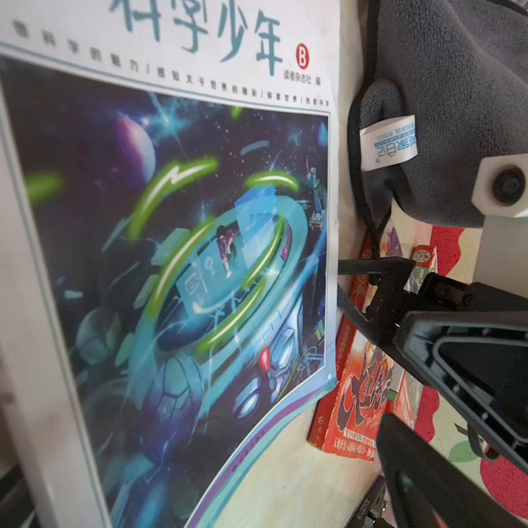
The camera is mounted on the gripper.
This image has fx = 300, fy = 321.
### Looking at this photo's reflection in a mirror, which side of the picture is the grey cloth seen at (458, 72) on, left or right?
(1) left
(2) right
(1) left

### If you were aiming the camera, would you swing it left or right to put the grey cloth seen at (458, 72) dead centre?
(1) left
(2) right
(2) right

